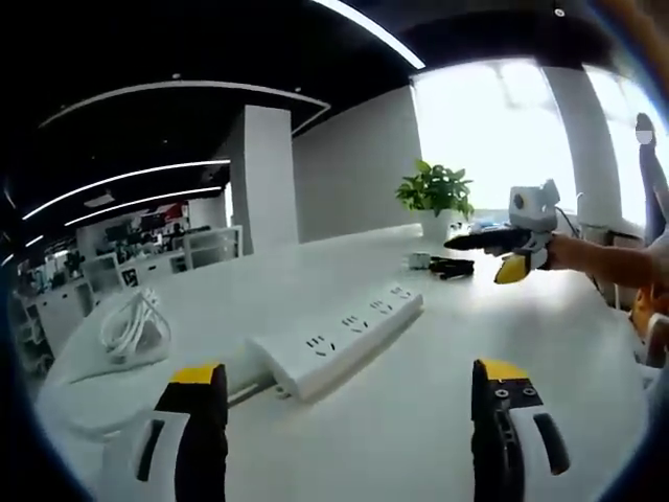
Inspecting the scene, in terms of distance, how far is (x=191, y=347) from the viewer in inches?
8.42

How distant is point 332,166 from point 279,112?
116.2cm

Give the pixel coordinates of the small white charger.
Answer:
(418, 259)

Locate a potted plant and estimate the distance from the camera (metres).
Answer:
(434, 194), 0.853 metres

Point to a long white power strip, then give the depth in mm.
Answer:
[337,337], 187 mm

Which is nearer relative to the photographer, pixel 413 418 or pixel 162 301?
pixel 413 418

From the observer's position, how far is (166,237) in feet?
11.017

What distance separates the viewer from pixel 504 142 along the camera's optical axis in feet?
4.945

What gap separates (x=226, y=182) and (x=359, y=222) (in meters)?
3.782

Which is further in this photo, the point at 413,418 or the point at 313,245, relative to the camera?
the point at 313,245

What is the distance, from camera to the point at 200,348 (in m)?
0.213

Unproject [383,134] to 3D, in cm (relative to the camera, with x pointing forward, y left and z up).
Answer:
(241.1, -48.2, 161.7)

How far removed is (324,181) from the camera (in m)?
3.270

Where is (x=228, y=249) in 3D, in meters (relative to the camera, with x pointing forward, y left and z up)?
(1.411, 0.821, 0.099)

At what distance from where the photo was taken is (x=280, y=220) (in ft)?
9.019

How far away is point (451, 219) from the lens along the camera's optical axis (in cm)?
88.4

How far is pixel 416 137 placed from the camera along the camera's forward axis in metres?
2.137

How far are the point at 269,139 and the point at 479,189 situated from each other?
256.4cm

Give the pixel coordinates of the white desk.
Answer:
(418, 418)

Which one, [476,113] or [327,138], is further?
[327,138]

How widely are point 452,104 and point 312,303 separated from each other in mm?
2582
